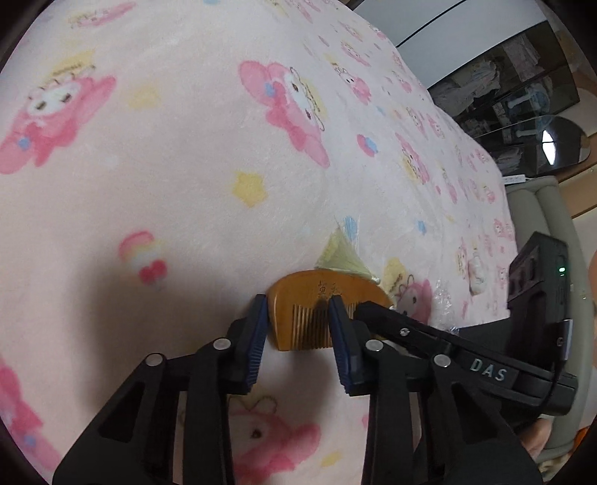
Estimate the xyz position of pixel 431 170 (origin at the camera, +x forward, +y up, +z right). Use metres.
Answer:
(0.333, 0.126, 0.232)

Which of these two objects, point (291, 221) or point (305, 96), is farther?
point (305, 96)

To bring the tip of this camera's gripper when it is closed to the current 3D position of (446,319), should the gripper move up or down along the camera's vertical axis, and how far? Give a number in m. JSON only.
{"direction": "down", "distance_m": 0.062}

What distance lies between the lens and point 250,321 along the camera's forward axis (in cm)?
9.4

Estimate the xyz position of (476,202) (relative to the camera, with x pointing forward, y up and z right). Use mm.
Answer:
(565, 132, 578)

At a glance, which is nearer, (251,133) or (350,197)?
(251,133)

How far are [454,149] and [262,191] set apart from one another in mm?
743

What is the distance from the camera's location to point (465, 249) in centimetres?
35.0

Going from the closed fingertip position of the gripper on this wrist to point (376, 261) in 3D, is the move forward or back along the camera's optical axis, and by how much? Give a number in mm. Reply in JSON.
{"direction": "forward", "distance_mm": 49}

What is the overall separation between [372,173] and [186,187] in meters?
0.17

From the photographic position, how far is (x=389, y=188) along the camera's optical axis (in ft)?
0.72

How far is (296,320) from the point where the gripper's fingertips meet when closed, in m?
0.01

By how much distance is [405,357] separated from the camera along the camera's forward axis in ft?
0.23

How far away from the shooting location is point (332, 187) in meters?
0.15

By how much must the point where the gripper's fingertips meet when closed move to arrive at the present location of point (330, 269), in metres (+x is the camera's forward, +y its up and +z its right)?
(0.012, 0.019, 0.021)

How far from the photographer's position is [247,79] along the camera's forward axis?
0.360ft

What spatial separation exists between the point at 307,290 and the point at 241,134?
92mm

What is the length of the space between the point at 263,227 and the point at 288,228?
0.050ft

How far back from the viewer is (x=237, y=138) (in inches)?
4.24

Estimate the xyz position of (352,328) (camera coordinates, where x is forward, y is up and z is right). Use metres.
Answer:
(0.091, -0.036, 0.024)

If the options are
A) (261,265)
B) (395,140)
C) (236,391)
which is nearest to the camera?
(236,391)

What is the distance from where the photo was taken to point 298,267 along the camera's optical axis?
0.423 feet

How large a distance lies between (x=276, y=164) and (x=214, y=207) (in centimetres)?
4.3

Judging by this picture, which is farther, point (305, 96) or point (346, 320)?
point (305, 96)

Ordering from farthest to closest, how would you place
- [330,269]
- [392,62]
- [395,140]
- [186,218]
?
[392,62] → [395,140] → [330,269] → [186,218]

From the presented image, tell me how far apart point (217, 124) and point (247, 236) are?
0.06m

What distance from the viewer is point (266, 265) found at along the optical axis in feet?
0.38
